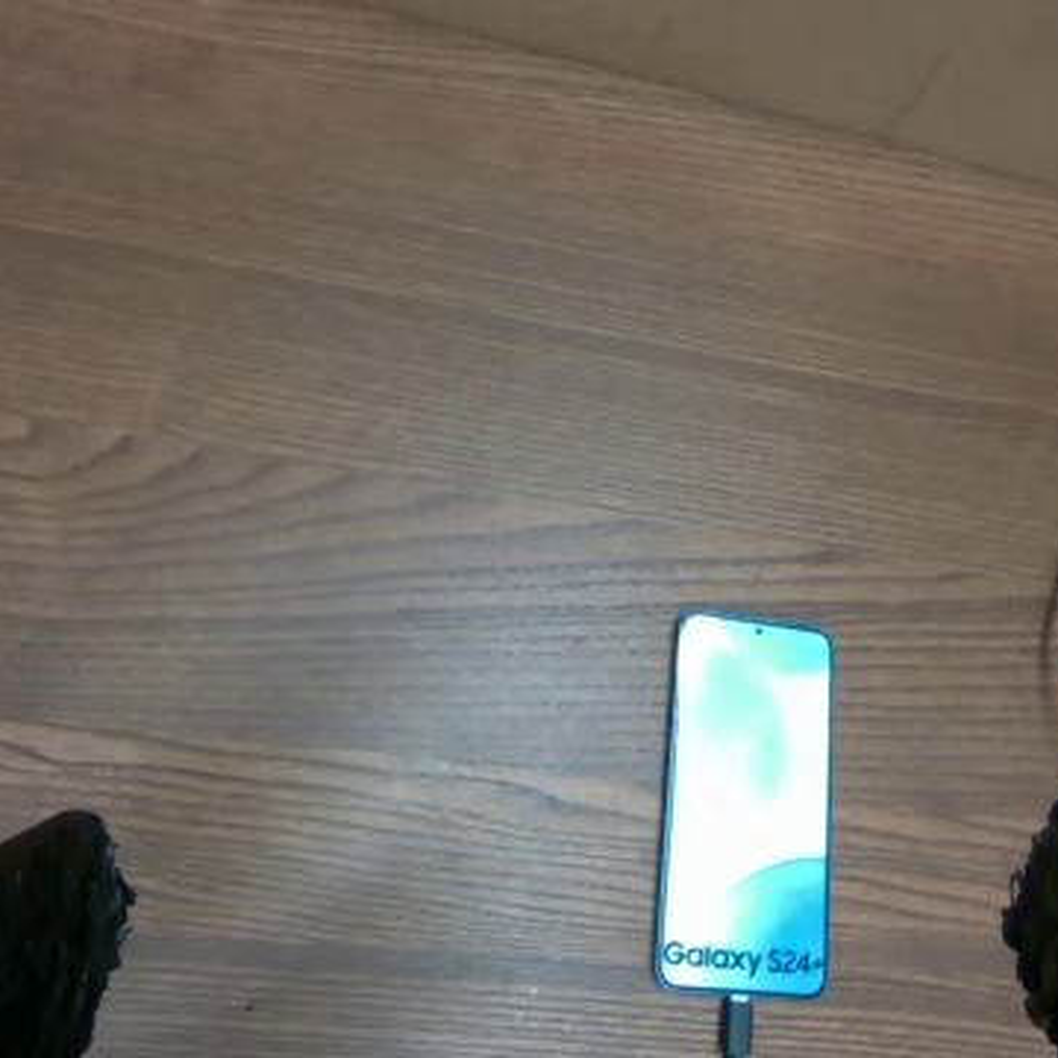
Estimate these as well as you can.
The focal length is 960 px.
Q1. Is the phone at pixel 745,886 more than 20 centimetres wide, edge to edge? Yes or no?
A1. no

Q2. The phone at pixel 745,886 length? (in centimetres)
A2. 15.7 centimetres or so.

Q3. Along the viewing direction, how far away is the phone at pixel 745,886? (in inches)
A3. Somewhere near 16.0 inches.

